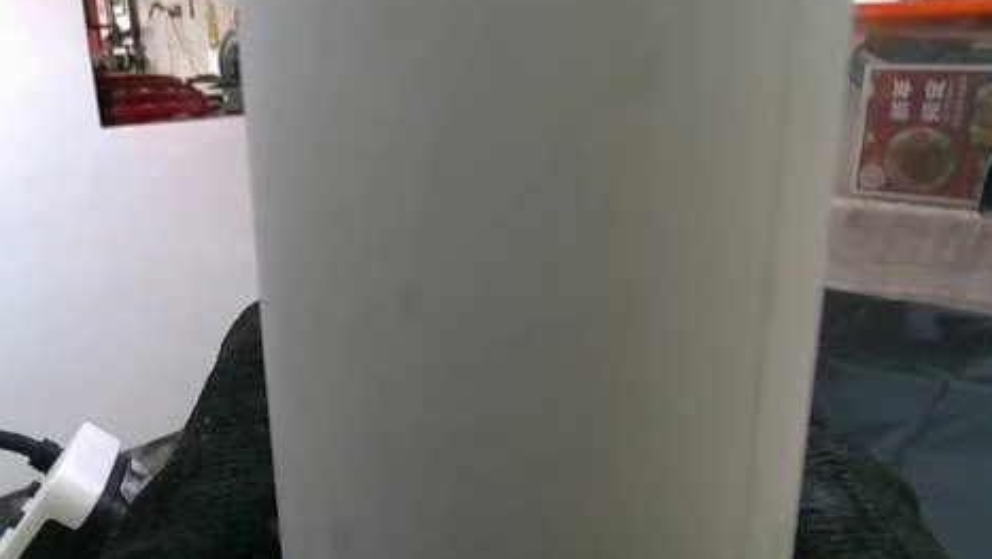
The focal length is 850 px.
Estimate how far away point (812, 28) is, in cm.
5.4
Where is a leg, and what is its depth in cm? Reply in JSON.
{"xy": [544, 292], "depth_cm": 5.6}
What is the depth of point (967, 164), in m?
1.096
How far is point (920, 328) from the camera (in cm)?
69.3
